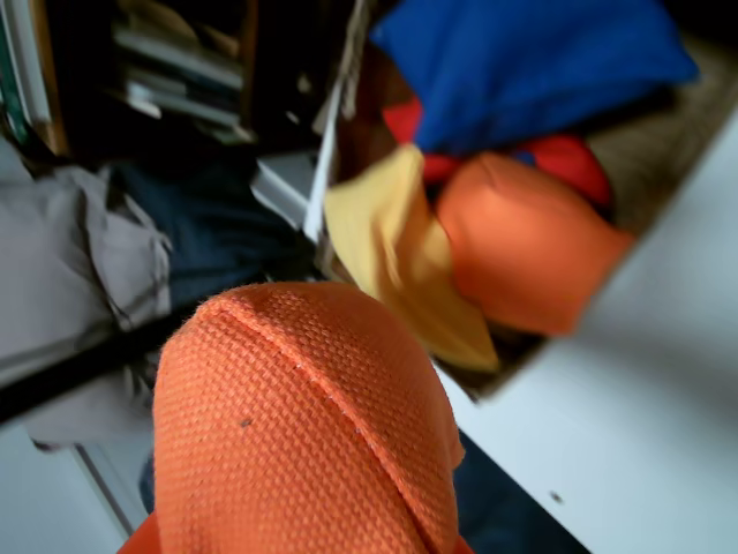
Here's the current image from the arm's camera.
Which is farther out, the point at <647, 526> or the point at <51, 247>?
The point at <51, 247> is the more distant one.
Depth estimate for the point at <53, 64>, please. Round it.
The camera is 51 cm from the point at <53, 64>.
Estimate the distance between the camera and the point at <622, 323>. Round it.
26 cm or so.
How far away does the point at <208, 46> sit from the point where this was shot? Round it.
Looks like 60 cm.
From where this photo was taken, how far away is the point at <590, 362>? Round it.
Somewhere near 28 cm.
Please compute the straight-line distance between the point at <727, 259> and the point at <647, 526>. Round it.
It comes to 22 cm.
